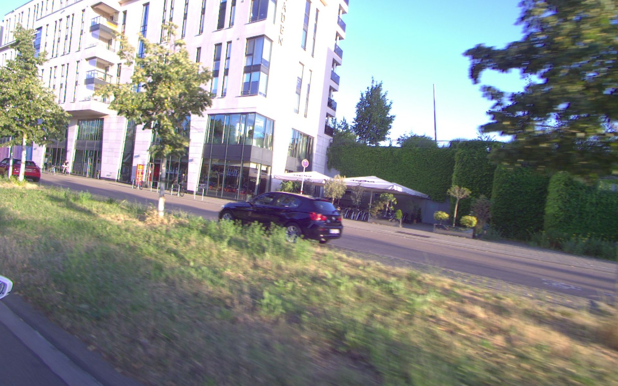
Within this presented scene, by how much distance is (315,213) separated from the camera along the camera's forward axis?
8664mm

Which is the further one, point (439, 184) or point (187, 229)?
point (439, 184)

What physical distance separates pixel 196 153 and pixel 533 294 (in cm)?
2689

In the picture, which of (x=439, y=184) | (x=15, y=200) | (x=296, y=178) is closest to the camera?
(x=15, y=200)

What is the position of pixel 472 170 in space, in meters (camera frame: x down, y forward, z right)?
(-2.34, 25.14, 12.79)

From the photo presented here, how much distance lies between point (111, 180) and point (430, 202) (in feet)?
111

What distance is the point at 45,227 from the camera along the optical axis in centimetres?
648

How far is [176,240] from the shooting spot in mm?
7013

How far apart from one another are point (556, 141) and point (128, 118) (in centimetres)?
1010

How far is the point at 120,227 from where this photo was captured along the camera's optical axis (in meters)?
7.68

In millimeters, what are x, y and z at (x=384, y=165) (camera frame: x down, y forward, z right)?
(-3421, 31366, 7278)

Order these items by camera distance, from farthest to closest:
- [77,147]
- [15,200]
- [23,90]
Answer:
[77,147] → [23,90] → [15,200]

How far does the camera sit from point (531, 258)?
1216cm

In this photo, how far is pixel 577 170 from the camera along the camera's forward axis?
12.7ft

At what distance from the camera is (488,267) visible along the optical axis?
969 centimetres

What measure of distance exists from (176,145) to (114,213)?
3.11 metres

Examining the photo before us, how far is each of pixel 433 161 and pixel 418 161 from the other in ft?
4.43

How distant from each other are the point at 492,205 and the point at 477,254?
1171cm

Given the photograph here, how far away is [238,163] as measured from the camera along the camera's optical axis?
2644 cm

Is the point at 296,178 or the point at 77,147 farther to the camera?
the point at 77,147

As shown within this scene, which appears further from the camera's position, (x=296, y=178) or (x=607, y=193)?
(x=296, y=178)

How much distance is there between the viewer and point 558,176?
15.8 feet

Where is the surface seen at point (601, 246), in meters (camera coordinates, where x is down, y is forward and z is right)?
(2.14, 15.71, 14.37)
